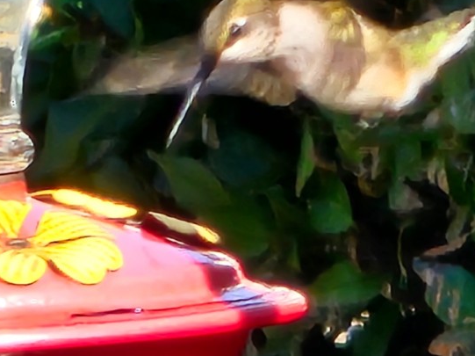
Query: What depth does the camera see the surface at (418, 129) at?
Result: The depth of the surface at (418, 129) is 49.3 centimeters.
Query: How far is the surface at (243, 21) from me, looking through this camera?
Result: From the look of it, the surface at (243, 21) is 48.4 centimeters from the camera.
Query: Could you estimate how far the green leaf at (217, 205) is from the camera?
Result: The green leaf at (217, 205) appears at a camera distance of 49.6 centimeters.
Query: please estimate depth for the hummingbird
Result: The distance from the camera to the hummingbird is 50.8 centimeters.
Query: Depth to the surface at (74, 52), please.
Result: From the viewpoint of this photo, the surface at (74, 52) is 51.0 centimeters away.
